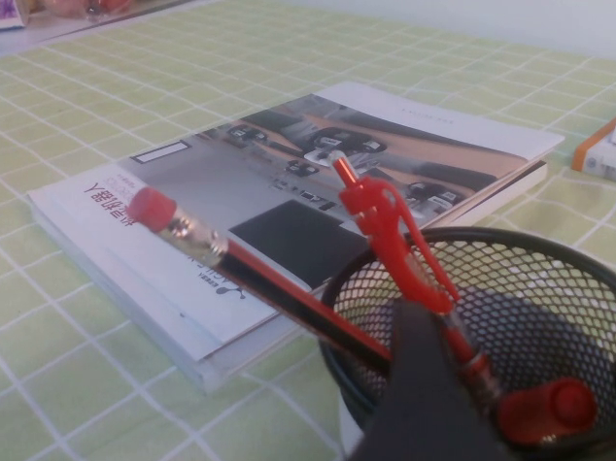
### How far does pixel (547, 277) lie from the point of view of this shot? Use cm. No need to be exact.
19 centimetres

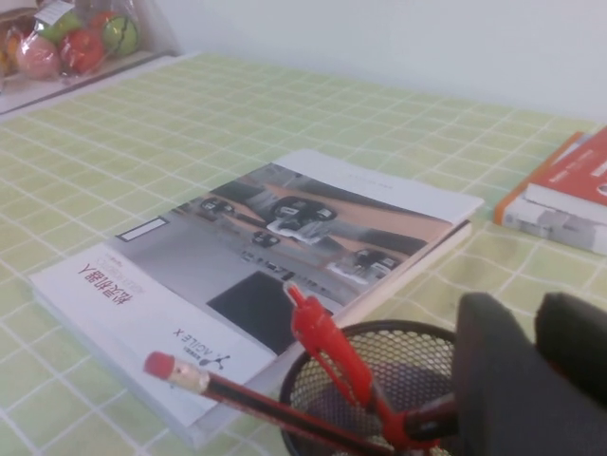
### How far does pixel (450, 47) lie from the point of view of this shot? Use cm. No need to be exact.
74 centimetres

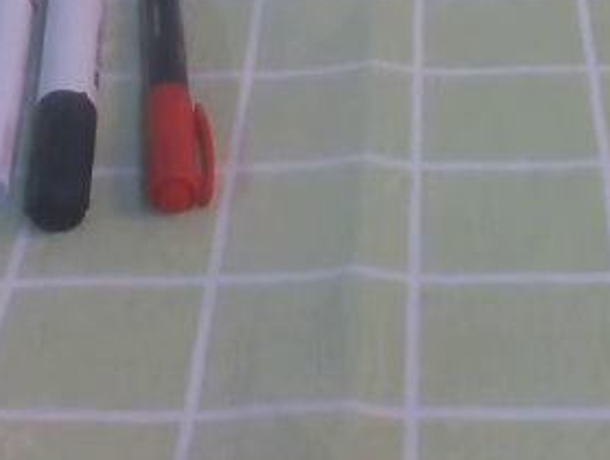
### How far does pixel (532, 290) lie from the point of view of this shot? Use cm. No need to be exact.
30 centimetres

